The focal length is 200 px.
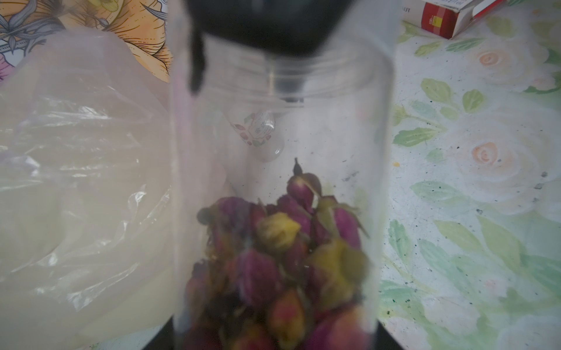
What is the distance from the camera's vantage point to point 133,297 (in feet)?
0.475

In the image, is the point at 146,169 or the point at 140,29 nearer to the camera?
the point at 146,169

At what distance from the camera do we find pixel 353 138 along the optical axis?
0.307m

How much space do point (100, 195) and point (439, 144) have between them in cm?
36.0

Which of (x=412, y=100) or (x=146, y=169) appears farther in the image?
(x=412, y=100)

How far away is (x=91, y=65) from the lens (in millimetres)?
128

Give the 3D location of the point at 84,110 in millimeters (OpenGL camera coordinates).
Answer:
(-104, 30, -108)

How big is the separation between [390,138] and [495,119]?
4.75 inches

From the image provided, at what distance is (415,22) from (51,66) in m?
0.503

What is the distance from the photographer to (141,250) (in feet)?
0.403

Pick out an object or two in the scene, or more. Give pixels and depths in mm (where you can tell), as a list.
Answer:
- jar [349, 136]
- plastic bag [85, 181]: 100 mm

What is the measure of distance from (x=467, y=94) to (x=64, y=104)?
0.432 metres

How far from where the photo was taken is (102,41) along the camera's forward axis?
0.144 meters

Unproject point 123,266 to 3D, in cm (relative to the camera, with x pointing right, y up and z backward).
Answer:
(-9.1, -5.5, -11.9)

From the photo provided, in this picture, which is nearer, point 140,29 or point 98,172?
point 98,172

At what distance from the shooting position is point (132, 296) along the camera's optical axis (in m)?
0.143

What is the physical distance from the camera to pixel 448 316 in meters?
0.199

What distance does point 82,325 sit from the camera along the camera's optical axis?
0.415 ft
